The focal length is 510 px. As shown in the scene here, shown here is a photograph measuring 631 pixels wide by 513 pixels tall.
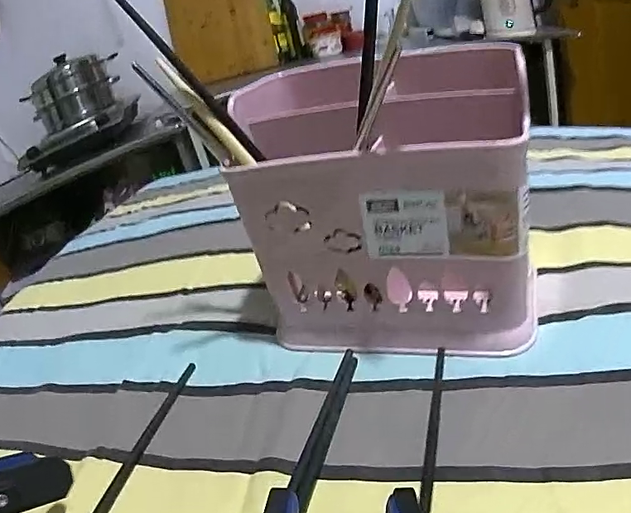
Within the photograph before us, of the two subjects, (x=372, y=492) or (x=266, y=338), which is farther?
(x=266, y=338)

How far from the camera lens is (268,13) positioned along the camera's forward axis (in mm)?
1526

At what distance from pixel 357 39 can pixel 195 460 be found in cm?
151.9

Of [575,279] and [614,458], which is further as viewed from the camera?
[575,279]

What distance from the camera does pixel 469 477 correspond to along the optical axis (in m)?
0.184

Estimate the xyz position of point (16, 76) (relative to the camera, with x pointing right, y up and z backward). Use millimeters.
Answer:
(-1018, 684, -1480)

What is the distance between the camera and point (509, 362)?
0.232 meters

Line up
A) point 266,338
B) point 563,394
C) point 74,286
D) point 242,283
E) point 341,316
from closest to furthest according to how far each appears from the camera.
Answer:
point 563,394
point 341,316
point 266,338
point 242,283
point 74,286

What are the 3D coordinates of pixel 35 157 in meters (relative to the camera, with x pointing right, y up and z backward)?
(-0.750, 0.306, -1.227)

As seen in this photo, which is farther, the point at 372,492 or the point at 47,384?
the point at 47,384

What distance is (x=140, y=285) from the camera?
0.410 metres

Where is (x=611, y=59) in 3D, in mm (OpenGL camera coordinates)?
(927, 702, -1380)

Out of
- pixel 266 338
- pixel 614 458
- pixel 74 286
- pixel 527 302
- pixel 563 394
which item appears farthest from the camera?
pixel 74 286

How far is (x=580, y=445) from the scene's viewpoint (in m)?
0.180

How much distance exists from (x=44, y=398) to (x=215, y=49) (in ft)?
4.785

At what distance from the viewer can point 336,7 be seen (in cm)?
157.0

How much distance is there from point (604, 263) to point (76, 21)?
68.53 inches

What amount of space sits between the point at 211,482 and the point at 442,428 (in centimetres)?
10.9

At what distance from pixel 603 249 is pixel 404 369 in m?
0.164

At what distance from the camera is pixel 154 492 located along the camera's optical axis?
21.7 centimetres

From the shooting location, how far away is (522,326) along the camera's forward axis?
24.1 centimetres

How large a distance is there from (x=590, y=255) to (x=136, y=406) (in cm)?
29.4

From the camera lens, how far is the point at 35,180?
1297mm
